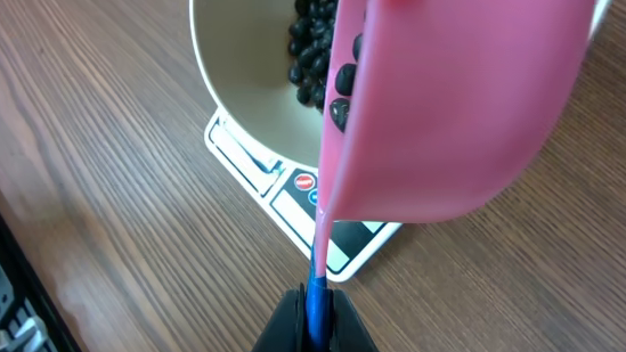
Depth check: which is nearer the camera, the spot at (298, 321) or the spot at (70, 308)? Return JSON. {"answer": "spot at (298, 321)"}
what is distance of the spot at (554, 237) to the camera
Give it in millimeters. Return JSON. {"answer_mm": 204}
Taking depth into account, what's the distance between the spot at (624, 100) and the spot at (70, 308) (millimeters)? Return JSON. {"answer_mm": 482}
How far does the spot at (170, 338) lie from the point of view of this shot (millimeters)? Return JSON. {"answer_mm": 319}
